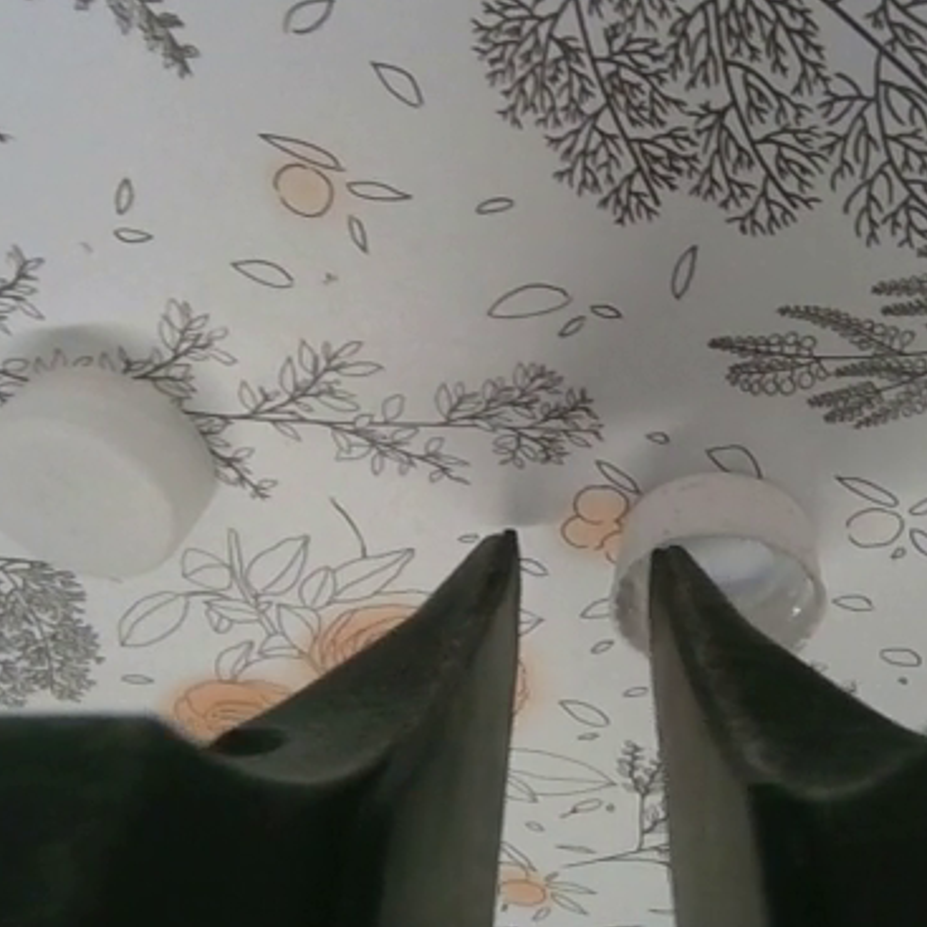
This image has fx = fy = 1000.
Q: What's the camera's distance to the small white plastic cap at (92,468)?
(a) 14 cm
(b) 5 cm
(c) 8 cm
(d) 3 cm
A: (a) 14 cm
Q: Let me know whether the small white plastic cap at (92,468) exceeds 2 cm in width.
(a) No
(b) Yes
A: (b) Yes
